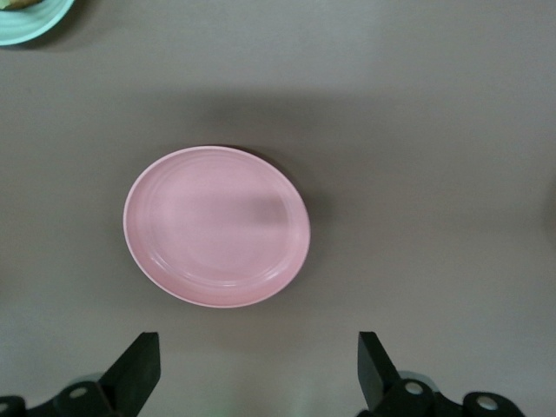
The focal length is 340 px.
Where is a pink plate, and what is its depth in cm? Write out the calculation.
Pixel: (217, 221)
Edge pixels: (123, 226), (308, 226)
Apparent size = 308 - 123 = 185 px
Real size ≈ 19.4 cm
Depth = focal length * real size / apparent size = 340 * 19.4 / 185 = 35.7 cm
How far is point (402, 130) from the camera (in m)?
0.337
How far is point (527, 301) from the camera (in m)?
0.439
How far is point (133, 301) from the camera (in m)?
0.428
